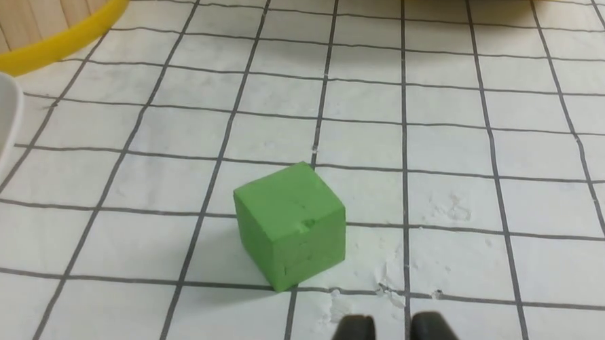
Prompt: Give me the depth of the green cube at (291, 225).
Response: about 24.3 centimetres

Prompt: By how much does the camera's distance to pixel (332, 136) exceed its distance to pixel (157, 224)?
Response: about 4.7 centimetres

Prompt: distance from the green cube at (291, 225) to pixel (510, 112)?
Response: about 17.8 centimetres

